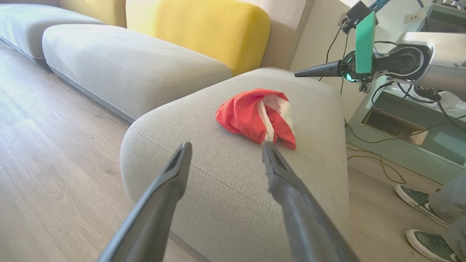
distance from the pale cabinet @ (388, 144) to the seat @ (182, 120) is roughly 1.388 m
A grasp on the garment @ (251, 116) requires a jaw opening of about 0.117 m.
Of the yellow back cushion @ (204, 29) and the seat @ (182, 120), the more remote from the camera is the yellow back cushion.
